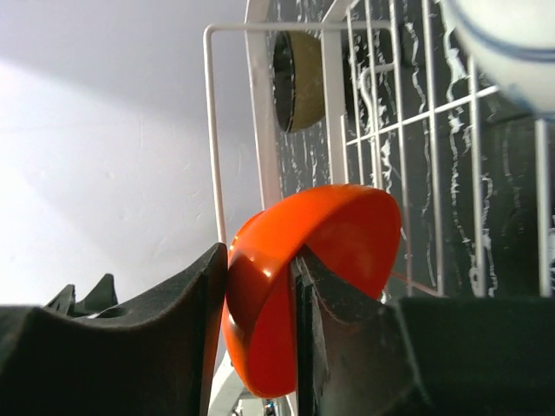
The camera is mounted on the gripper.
To line the gripper up with the red bowl @ (347, 234), it needs to move 0.047 m right.
Counting only the direction the gripper points, the red bowl @ (347, 234) is ahead of the jaw tips by 0.028 m.
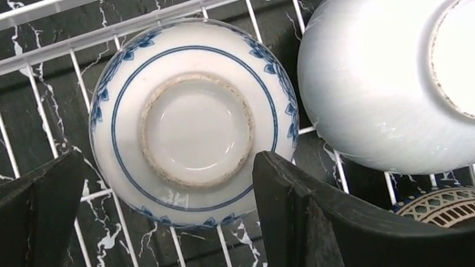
To line the gripper up with the white bowl @ (378, 68), it needs to move 0.093 m right.
Counting only the direction the gripper points, the upturned blue-and-white bowl @ (195, 123) is ahead of the jaw tips by 0.010 m.
